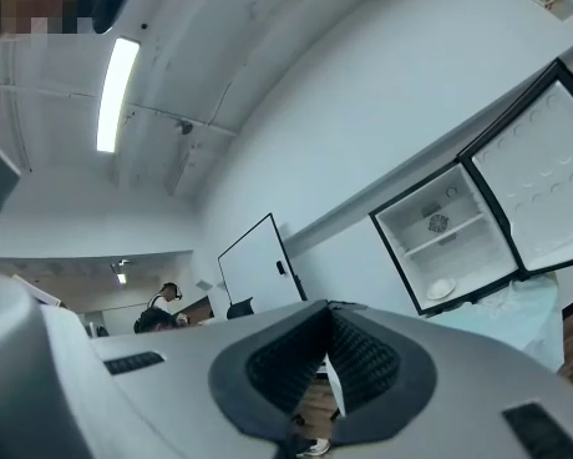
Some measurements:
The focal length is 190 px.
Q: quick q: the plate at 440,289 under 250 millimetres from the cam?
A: no
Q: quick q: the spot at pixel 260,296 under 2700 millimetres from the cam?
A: yes
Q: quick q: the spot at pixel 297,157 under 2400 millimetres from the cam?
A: yes
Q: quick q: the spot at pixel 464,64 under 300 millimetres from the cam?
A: no
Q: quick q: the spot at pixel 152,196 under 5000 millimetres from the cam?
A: yes
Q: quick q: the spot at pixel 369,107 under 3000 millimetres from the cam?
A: yes
